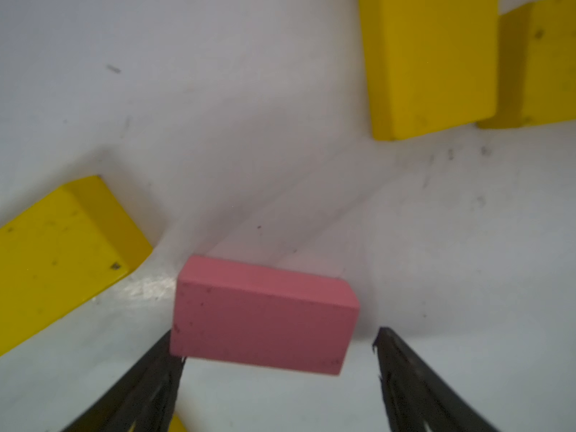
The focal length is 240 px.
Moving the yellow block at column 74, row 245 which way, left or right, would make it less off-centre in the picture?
Right.
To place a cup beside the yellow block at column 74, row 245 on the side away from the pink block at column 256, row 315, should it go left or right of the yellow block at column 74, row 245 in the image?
Left.
